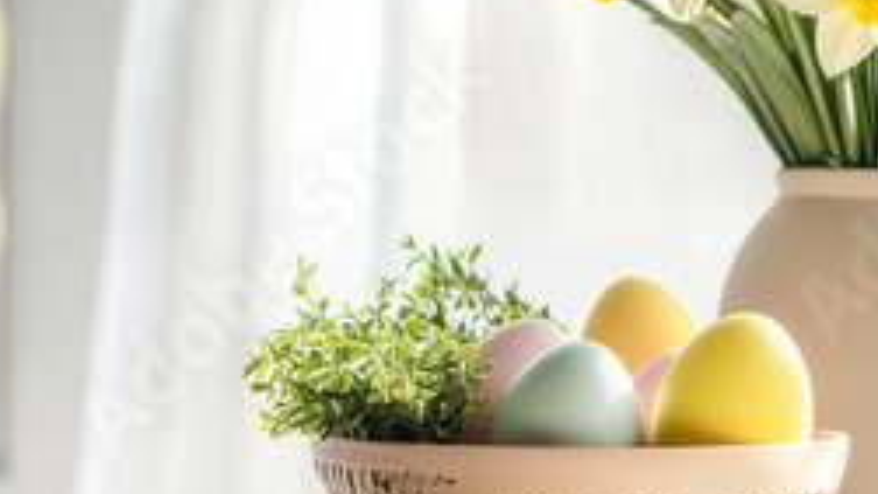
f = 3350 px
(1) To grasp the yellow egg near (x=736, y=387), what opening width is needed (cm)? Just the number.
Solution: 4.6
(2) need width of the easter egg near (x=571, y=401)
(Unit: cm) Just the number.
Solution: 4.1
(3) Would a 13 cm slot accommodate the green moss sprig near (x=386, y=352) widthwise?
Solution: Yep
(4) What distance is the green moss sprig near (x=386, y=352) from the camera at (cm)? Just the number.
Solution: 100.4
